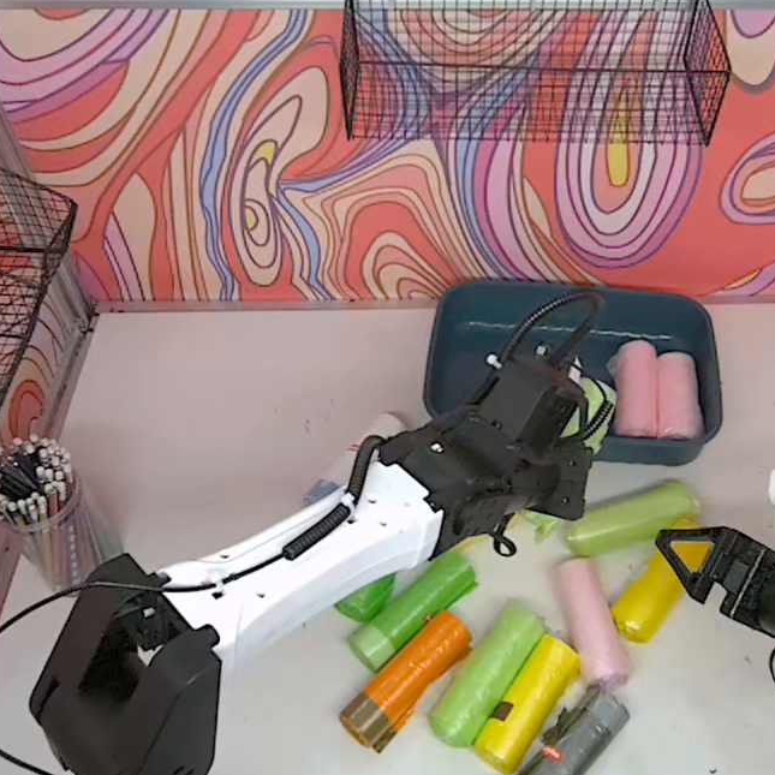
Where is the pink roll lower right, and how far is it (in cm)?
(678, 409), 106.6 cm
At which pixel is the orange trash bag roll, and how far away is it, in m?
(441, 644), 0.877 m
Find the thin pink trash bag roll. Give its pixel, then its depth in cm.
(586, 601), 90.5 cm
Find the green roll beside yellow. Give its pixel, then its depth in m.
(502, 651), 0.868 m
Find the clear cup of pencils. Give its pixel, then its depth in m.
(31, 482), 0.871 m
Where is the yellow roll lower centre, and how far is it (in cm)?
(508, 743), 82.2 cm
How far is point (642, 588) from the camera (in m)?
0.925
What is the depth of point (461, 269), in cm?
122.8
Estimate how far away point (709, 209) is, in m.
1.155
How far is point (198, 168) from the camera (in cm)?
109.4
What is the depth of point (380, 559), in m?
0.557
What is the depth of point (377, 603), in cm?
91.4
